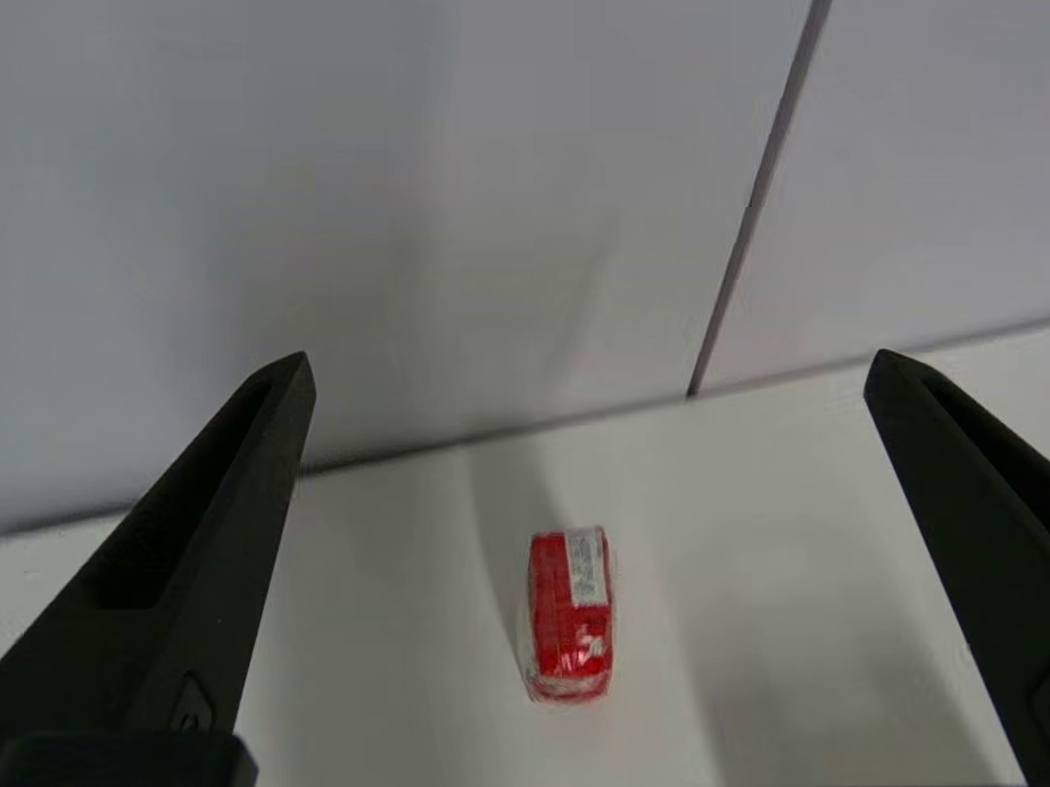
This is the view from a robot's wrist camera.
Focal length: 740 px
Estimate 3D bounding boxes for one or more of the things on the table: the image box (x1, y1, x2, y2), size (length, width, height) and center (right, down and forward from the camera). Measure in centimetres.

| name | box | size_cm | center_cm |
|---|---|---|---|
| red snack package | [524, 527, 613, 703] | [5.1, 2.8, 9.4] | [1.6, 9.2, 28.1] |

